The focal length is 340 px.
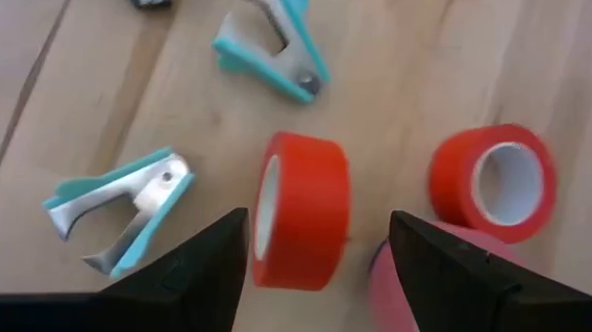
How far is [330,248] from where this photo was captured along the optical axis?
11.6cm

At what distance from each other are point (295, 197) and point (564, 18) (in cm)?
23.0

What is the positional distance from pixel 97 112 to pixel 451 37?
195 millimetres

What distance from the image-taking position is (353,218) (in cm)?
18.2

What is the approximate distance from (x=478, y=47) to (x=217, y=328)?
0.688ft

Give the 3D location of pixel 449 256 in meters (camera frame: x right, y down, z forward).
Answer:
(0.033, 0.020, 0.074)

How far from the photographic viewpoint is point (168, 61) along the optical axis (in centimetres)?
16.0

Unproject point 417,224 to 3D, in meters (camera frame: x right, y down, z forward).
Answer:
(0.033, 0.016, 0.094)

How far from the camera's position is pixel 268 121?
0.171 m

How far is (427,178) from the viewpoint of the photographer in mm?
193

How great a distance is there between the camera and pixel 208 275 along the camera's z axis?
0.231 feet

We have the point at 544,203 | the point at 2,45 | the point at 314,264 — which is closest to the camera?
the point at 314,264

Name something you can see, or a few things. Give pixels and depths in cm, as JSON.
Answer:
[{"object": "red tape roll", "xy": [302, 225], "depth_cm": 11.4}]

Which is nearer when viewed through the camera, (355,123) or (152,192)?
(152,192)

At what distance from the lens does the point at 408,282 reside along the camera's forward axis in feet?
0.305

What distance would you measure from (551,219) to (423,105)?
4.47 inches

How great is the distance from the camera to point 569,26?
8.70 inches
